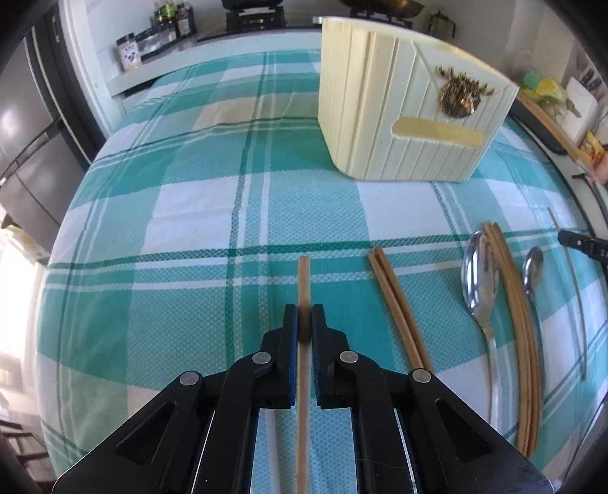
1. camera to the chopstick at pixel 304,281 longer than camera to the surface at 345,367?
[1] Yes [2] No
[1] Yes
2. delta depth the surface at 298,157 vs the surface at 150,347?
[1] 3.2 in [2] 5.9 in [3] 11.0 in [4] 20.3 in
[1] 3.2 in
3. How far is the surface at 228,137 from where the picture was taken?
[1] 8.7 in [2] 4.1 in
[1] 8.7 in
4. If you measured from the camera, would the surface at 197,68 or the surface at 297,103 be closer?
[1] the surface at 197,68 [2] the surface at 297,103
[2] the surface at 297,103
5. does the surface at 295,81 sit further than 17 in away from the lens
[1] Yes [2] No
[2] No
